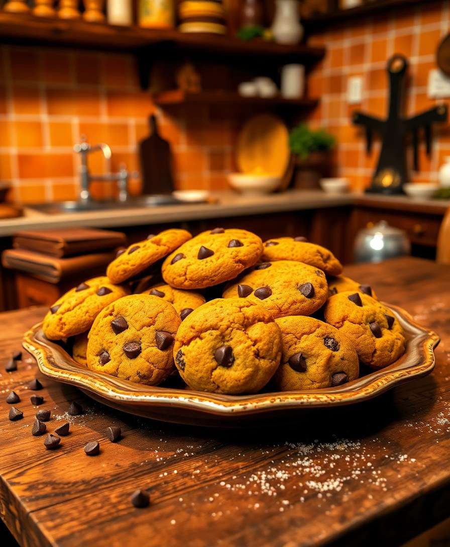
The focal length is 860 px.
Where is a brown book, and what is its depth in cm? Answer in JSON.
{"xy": [69, 241], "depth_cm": 131.5}
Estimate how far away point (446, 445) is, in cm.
73.0
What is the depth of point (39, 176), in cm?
195.1
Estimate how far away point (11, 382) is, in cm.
83.6
